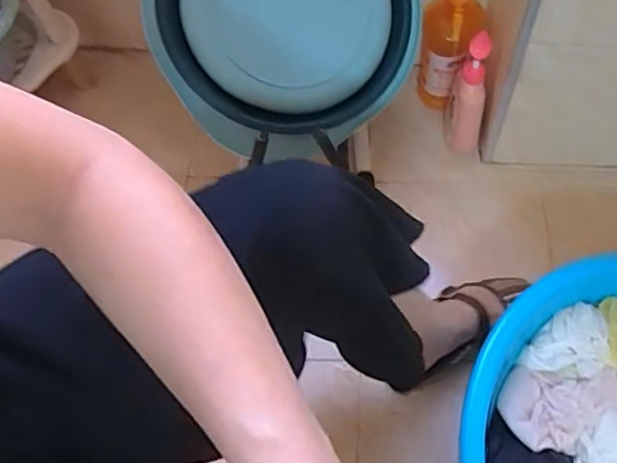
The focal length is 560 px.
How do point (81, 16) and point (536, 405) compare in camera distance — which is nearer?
point (536, 405)

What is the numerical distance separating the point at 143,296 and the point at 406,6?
0.641 m

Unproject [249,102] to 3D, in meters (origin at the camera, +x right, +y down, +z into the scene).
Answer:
(-0.078, -0.182, 0.798)

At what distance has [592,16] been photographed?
2.147 feet

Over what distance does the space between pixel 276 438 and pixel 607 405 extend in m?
0.542

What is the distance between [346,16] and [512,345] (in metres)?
0.505

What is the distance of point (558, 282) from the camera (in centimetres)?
68.4

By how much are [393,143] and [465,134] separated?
14.3cm

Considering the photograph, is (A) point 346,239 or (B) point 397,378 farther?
(B) point 397,378

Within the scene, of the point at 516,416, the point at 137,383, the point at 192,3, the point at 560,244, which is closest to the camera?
the point at 137,383

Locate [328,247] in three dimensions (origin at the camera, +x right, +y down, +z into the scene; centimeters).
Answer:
(1.7, 1.1, 43.5)

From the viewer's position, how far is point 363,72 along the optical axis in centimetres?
81.7

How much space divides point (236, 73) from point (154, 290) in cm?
55.1

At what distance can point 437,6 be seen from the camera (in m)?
0.895

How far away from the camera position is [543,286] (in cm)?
68.1

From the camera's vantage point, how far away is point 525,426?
64.1 cm

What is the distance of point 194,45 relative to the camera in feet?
2.522

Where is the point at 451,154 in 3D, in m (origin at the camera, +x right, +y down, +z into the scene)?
(0.251, -0.137, 0.956)

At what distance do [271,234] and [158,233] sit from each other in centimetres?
14.3

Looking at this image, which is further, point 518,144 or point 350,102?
point 518,144

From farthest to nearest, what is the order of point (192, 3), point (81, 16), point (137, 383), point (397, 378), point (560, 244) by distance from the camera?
point (81, 16) > point (560, 244) > point (192, 3) > point (397, 378) > point (137, 383)

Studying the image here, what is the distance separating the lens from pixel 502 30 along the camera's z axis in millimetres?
839

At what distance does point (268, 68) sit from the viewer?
0.792 metres
